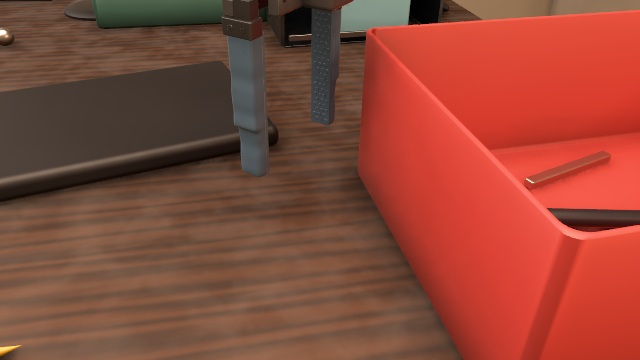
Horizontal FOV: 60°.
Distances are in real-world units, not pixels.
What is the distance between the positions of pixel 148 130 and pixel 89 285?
17.8 cm

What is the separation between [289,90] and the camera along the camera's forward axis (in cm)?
63.8

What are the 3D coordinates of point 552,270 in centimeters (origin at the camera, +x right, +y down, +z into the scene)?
(9.5, 3.7, 22.8)

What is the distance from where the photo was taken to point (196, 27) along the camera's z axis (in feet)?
2.692

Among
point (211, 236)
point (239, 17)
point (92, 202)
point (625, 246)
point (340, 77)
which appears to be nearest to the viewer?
point (625, 246)

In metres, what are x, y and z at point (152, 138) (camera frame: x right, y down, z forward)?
(-0.149, -0.037, 0.494)

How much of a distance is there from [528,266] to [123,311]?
0.805ft

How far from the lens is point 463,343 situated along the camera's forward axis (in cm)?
31.7

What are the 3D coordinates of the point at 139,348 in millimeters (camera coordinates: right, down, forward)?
(-106, 99, 328)

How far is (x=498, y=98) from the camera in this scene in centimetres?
48.4

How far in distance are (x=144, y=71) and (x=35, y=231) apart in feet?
0.854

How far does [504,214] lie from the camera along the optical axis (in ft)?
0.843

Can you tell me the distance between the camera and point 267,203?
452 mm

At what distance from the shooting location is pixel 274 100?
24.22 inches

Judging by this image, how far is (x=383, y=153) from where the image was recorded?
41.2 centimetres

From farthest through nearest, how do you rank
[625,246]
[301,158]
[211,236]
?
[301,158] > [211,236] > [625,246]

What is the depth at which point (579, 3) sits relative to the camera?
8.015 ft

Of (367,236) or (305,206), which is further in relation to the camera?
(305,206)

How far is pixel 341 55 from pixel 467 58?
0.988 feet

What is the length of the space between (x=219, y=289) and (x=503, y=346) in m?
0.184

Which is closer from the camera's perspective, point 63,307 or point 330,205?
point 63,307

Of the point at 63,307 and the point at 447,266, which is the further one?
the point at 63,307

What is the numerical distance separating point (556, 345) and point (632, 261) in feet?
0.165
